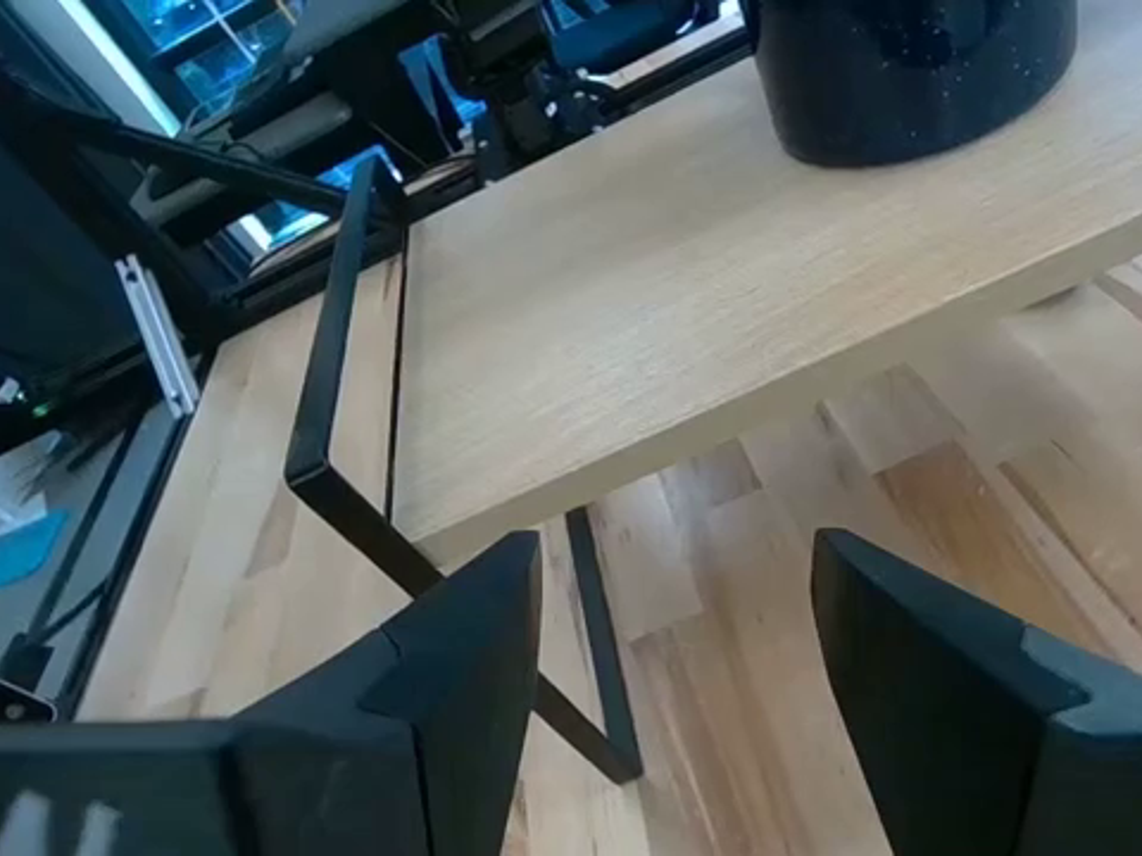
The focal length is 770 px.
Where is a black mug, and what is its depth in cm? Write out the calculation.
Position in the image: (898, 74)
Endpoints: (762, 83), (1055, 83)
Size in the image = 1055 - 762 = 293 px
Real size ≈ 8.1 cm
Depth = focal length · real size / size in the image = 770 · 8.1 / 293 = 21.3 cm
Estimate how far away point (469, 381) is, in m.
0.232
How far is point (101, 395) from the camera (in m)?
0.772
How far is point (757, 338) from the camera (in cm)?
19.3
